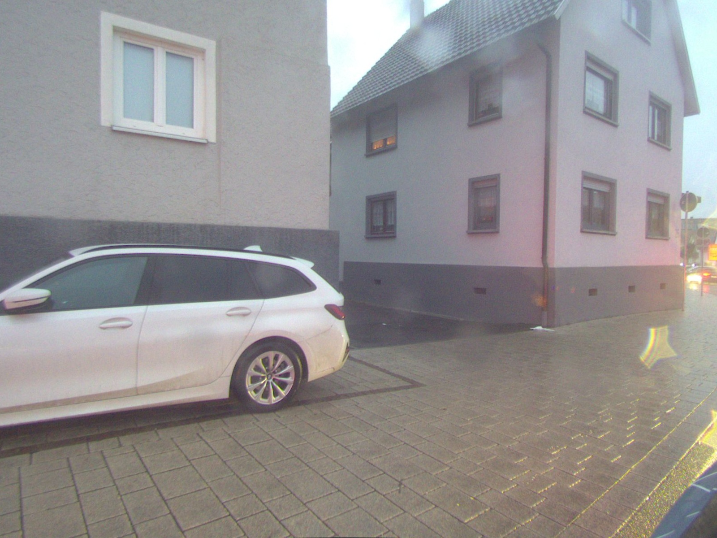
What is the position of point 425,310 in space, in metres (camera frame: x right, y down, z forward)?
(1.96, 1.18, 13.22)

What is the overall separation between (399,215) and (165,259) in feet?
36.3

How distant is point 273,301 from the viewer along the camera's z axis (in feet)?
13.4

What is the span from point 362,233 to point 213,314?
12338 mm

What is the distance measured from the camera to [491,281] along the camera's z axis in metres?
11.4

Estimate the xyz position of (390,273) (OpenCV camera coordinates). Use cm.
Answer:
(105, 14, 1453)

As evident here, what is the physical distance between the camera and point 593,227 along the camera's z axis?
10.9 metres

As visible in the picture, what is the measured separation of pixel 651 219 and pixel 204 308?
1457 centimetres

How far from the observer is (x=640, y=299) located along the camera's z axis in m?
12.8

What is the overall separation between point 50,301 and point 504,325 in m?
9.31

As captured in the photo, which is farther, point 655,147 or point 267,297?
point 655,147

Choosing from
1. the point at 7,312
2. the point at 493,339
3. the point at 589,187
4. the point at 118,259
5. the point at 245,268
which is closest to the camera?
the point at 7,312

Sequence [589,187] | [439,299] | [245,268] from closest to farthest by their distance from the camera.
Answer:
[245,268] → [589,187] → [439,299]

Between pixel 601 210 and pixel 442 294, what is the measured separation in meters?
4.69

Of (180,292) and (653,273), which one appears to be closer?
(180,292)

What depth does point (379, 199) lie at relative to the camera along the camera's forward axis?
15413 mm

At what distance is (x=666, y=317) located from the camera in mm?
11793

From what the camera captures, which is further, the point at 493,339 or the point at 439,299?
the point at 439,299

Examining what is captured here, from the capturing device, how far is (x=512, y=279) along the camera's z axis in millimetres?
10896

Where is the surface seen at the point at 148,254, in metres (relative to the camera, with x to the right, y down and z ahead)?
(-1.76, -0.11, 3.70)

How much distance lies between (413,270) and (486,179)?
347 centimetres

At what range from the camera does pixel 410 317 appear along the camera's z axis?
11.3 metres

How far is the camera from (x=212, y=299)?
3775 millimetres
